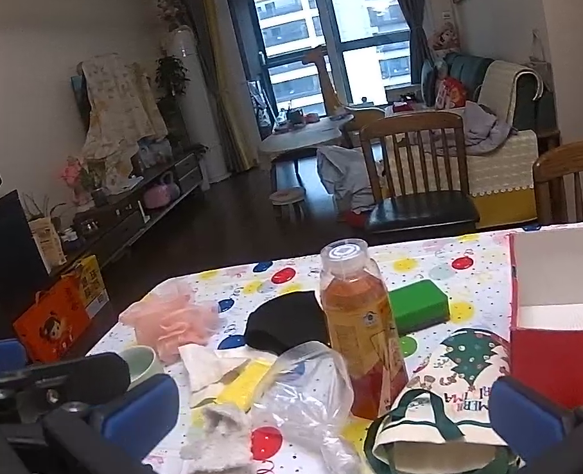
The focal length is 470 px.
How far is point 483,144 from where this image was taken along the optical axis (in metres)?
1.943

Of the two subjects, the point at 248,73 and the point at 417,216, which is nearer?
the point at 417,216

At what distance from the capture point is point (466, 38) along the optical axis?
3.847 meters

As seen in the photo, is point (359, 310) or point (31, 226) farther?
point (31, 226)

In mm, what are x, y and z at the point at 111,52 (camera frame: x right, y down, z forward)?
(-1628, -1654, 3863)

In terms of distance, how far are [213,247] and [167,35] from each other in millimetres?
2733

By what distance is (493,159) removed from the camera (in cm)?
195.7

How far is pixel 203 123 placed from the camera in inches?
192.68

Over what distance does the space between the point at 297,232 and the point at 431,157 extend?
1.319m

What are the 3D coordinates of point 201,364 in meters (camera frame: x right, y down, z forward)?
(-0.118, 0.162, 0.597)

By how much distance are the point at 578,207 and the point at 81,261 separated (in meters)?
2.591

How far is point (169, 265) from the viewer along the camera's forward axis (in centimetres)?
319.8

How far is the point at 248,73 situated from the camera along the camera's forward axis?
512.5cm

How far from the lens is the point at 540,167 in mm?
1072

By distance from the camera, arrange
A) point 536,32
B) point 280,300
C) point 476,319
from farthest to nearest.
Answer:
point 536,32, point 280,300, point 476,319

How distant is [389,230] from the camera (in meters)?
1.762

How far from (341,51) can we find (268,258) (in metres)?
2.983

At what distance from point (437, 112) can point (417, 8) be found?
10.396 feet

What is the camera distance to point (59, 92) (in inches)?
127.95

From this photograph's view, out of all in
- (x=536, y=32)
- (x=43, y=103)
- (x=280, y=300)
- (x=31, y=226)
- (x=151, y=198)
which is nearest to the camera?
(x=280, y=300)

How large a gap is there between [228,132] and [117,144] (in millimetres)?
1571

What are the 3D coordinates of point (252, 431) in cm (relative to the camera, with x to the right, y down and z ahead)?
(-4.5, 21.2, 49.6)

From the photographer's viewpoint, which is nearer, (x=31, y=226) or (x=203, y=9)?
(x=31, y=226)
